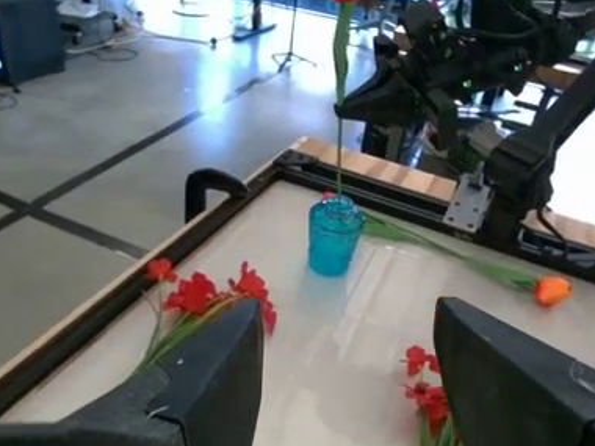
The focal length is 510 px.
### Check whether the distance from the camera to the surface at 32,21 is below 7 feet.
Options: Yes | No
No

### Check whether the distance from the camera to the surface at 191,41 is below 6.7 feet.
Options: Yes | No
No

### Check whether the distance from the camera to the surface at 293,359 is below 0.8 feet.
Options: No | Yes
No

### Check whether the distance from the camera to the surface at 241,44 is below 10 feet.
Options: Yes | No
No

